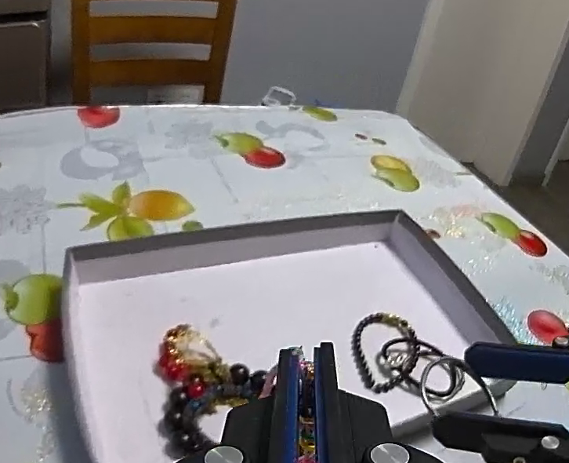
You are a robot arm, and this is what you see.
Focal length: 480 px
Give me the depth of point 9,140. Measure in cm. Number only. 48.5
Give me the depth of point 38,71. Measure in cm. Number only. 92.7
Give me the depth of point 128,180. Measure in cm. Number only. 46.6
